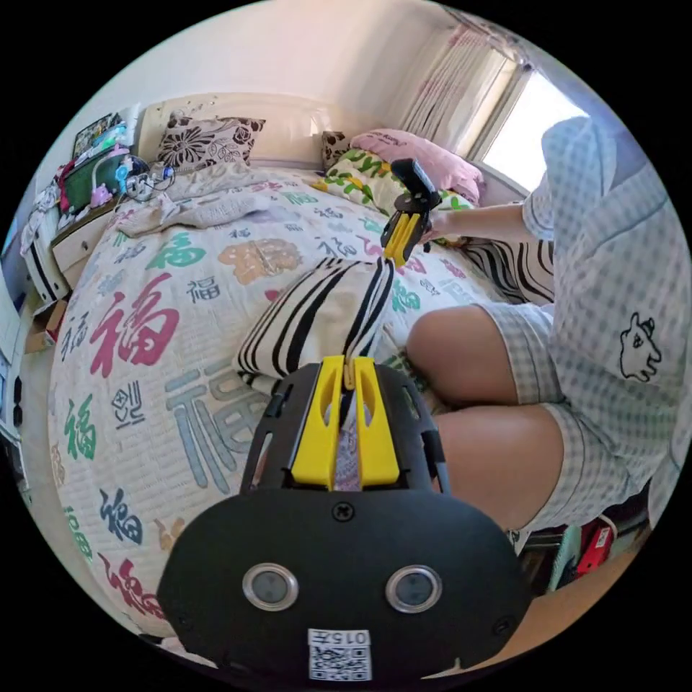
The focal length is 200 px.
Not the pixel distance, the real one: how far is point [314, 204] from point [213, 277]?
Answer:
21.6 inches.
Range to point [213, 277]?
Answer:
12.3 inches.
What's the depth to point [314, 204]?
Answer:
25.2 inches.
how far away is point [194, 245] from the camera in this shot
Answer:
13.7 inches.
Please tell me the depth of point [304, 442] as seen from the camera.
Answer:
2.8 inches.
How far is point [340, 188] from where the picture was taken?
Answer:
30.3 inches.
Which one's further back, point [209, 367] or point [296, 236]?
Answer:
Point [296, 236].
